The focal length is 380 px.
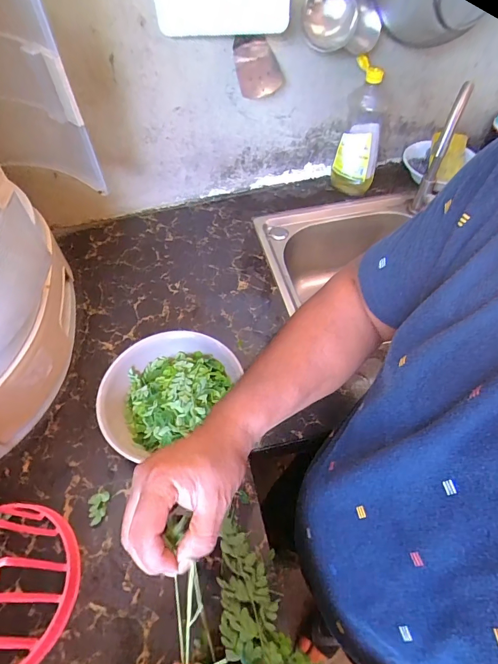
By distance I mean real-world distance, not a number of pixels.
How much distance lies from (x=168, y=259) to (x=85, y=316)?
0.648 ft

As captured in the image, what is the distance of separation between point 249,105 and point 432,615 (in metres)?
0.81

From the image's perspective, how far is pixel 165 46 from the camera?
2.103ft

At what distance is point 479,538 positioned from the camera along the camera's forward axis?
0.25 meters

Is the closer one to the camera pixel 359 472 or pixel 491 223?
pixel 491 223

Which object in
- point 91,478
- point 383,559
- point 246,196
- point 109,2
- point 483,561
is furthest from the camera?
point 246,196

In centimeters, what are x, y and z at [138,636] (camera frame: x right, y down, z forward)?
(-12.2, 33.5, 42.1)

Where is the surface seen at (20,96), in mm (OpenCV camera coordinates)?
(-351, -362, 589)

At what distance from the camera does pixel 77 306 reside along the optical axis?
698 mm

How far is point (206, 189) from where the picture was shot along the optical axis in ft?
2.83

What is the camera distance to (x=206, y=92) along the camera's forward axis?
28.38 inches

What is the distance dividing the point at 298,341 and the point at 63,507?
377 millimetres

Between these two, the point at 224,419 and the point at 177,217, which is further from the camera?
the point at 177,217

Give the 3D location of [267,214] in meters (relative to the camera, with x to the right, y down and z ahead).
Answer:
(0.041, -0.261, 0.849)

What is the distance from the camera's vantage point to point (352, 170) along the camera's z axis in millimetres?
846

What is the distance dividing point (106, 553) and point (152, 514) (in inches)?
9.66

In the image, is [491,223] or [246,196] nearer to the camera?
[491,223]

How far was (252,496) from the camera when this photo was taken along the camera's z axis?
50.6 centimetres

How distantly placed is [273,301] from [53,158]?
0.45 metres

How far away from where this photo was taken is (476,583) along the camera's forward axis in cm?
24.8

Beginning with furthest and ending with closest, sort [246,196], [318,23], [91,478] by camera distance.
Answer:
[246,196] → [318,23] → [91,478]

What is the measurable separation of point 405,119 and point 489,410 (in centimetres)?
83.5

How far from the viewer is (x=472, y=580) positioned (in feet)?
0.83
